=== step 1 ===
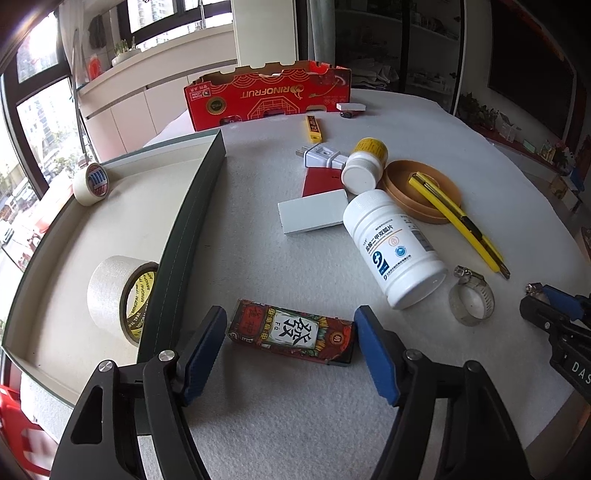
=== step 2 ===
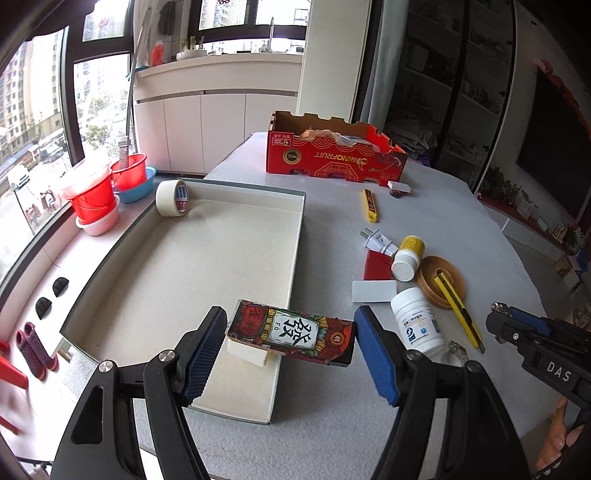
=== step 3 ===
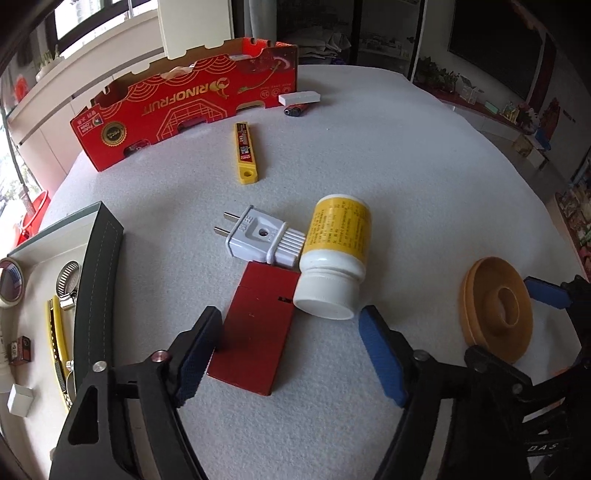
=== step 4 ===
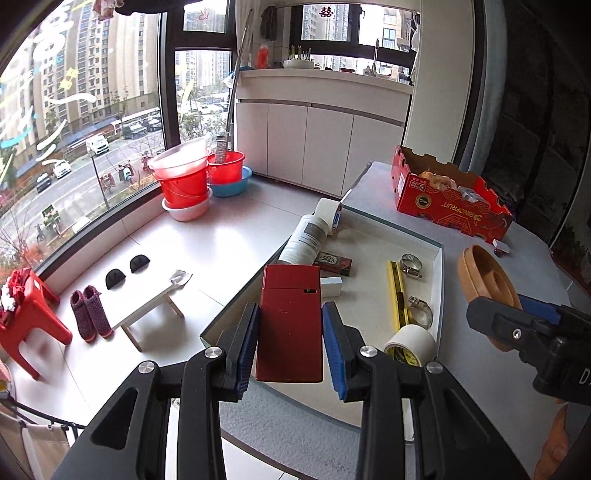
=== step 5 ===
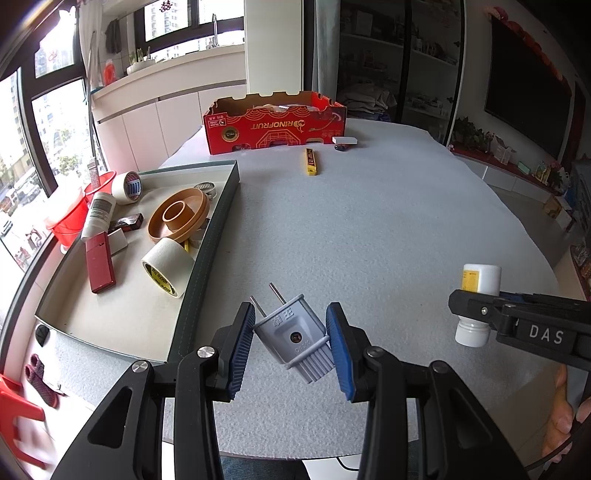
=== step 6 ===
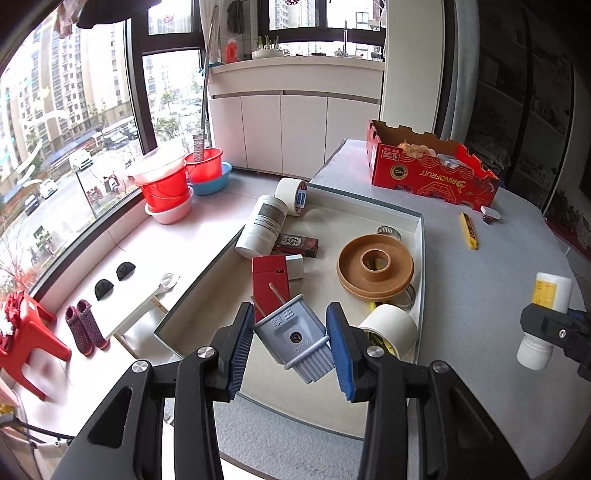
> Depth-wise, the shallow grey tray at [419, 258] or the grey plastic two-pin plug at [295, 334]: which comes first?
The grey plastic two-pin plug.
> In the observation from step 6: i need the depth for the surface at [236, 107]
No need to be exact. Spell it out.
One hundred twenty-four centimetres.
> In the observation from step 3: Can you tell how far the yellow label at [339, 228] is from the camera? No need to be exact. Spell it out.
Eleven centimetres.
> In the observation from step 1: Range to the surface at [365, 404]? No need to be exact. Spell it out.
Nine centimetres.
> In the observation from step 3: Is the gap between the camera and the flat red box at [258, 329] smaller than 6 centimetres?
No.
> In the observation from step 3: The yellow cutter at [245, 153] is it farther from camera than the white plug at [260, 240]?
Yes.
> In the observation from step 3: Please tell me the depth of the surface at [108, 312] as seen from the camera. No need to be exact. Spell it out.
Eleven centimetres.
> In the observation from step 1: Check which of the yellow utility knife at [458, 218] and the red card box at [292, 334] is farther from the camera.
The yellow utility knife.
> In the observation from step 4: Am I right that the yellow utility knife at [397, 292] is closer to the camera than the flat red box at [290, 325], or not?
No.
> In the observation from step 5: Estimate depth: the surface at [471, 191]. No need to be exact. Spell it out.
Thirty-four centimetres.
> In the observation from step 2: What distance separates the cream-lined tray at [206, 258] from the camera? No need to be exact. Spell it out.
Twenty-five centimetres.
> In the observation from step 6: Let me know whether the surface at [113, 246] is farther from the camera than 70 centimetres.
Yes.
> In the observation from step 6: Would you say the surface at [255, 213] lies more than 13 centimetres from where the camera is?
Yes.
